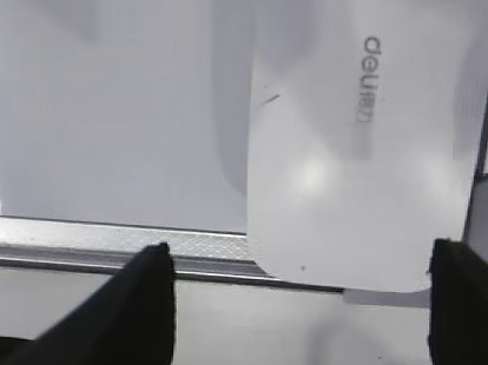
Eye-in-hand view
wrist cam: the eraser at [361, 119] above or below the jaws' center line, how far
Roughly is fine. Relative to where the jaws point in the wrist view, the eraser at [361, 119] is 2 cm up.
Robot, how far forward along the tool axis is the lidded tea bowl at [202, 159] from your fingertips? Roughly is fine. I don't see a lidded tea bowl.
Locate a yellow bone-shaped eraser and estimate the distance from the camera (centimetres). I can't see the yellow bone-shaped eraser here.
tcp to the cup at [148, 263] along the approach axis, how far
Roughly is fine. I don't see any cup in this image.
